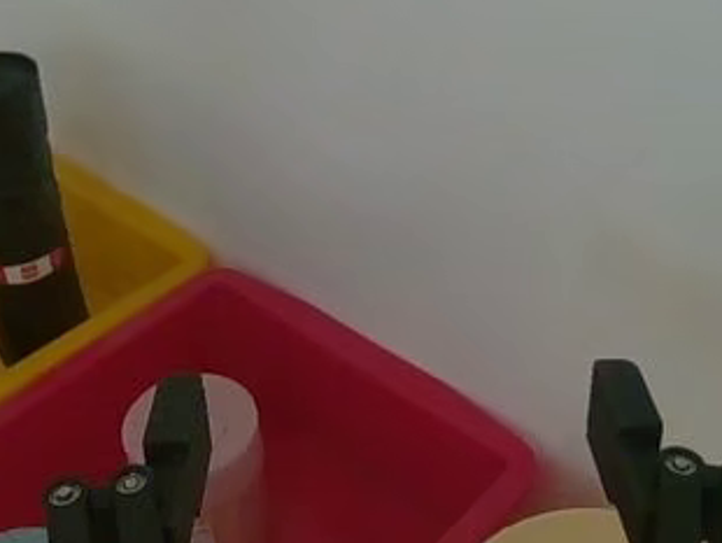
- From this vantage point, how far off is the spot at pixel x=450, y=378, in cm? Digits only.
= 37.3
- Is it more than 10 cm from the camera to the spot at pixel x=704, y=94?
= yes
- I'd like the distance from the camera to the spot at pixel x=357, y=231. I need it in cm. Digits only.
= 36.9
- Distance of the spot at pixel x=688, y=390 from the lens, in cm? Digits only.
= 29.6
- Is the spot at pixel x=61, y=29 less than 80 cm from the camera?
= yes
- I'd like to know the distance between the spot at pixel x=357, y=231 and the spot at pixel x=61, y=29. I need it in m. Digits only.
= 0.199
